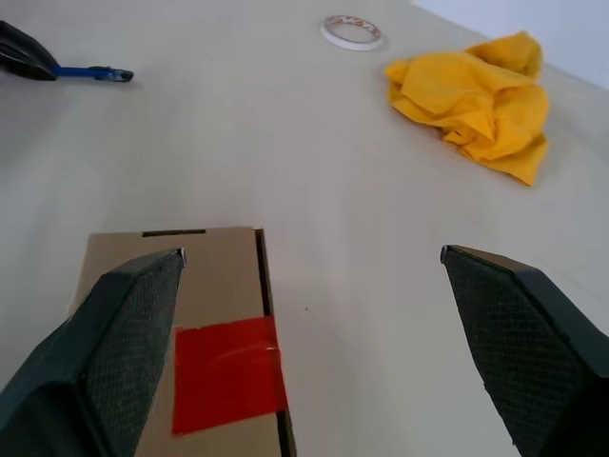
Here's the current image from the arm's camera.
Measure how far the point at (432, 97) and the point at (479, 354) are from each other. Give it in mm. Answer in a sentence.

Measured point to point, the point at (432, 97) and the point at (479, 354) are 377 millimeters apart.

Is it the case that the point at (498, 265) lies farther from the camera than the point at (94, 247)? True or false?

False.

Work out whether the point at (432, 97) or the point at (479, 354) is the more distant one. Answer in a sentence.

Of the point at (432, 97) and the point at (479, 354), the more distant from the viewpoint is the point at (432, 97).

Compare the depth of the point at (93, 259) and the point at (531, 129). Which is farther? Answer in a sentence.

In terms of distance to the camera, between the point at (93, 259) and the point at (531, 129) the larger belongs to the point at (531, 129).

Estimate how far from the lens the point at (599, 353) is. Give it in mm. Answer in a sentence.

The distance from the camera to the point at (599, 353) is 57 millimeters.

